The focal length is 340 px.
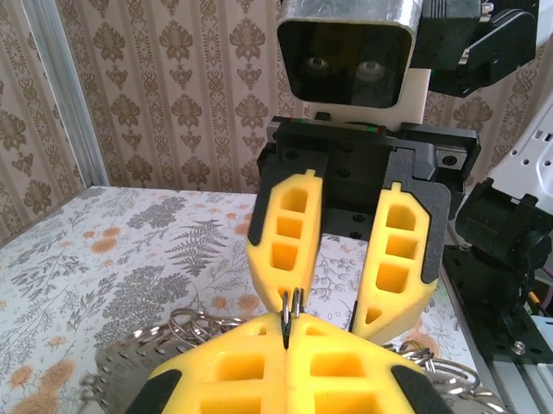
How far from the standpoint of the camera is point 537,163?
332mm

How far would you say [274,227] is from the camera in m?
0.13

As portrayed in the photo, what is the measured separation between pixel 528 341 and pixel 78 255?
2.046 feet

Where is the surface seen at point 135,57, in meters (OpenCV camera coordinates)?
(-0.288, -0.301, 0.667)

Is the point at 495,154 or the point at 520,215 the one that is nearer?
the point at 520,215

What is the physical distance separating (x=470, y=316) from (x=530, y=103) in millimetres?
441

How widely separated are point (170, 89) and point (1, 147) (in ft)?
1.05

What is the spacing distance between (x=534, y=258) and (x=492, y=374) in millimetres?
128

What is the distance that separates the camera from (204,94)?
2.237 ft

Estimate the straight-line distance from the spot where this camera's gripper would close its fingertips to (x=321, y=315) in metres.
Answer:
0.34

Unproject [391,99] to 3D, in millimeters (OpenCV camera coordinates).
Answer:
(41, -40, 123)

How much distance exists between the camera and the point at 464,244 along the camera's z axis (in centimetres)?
51.1

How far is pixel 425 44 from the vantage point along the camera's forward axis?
10.6cm

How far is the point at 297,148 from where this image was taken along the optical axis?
0.15 meters

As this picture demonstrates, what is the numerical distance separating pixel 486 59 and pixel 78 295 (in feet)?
1.70

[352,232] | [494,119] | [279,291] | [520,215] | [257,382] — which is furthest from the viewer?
[494,119]

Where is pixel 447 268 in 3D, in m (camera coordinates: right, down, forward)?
(0.239, 0.087, 0.476)

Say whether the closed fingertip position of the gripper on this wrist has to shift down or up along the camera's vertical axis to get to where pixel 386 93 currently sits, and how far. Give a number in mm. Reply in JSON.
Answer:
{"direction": "up", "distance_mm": 76}

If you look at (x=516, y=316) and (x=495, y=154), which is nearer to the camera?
(x=516, y=316)

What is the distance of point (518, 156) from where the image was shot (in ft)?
1.13

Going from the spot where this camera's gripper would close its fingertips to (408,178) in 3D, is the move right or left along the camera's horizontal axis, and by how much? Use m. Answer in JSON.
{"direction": "right", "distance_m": 0.050}

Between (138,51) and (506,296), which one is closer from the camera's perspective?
(506,296)

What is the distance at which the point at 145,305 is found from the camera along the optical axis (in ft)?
1.44

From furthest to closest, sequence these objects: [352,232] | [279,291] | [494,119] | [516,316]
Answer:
[494,119], [516,316], [352,232], [279,291]

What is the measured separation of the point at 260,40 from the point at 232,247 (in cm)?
38.1

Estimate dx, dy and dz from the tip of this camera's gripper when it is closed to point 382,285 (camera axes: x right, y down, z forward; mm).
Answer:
(38, -4, 35)

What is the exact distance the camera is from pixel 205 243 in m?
0.56
